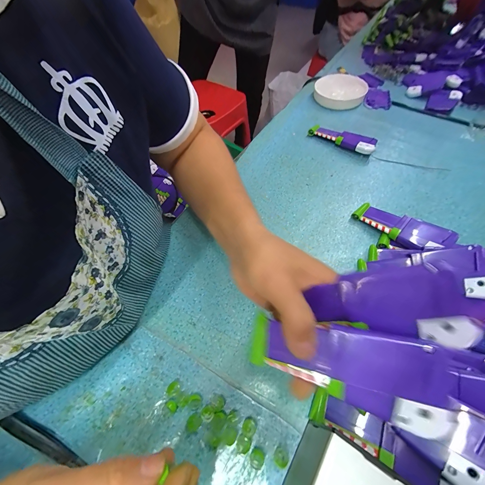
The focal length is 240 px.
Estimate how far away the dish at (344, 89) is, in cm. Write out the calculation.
Edge pixels: (313, 92), (367, 91)
Physical size ≈ 11.5 cm
Apparent size = √((367 - 313)² + (92 - 91)²) = 54 px
Depth = focal length · physical size / apparent size = 240 · 11.5 / 54 = 51.1 cm
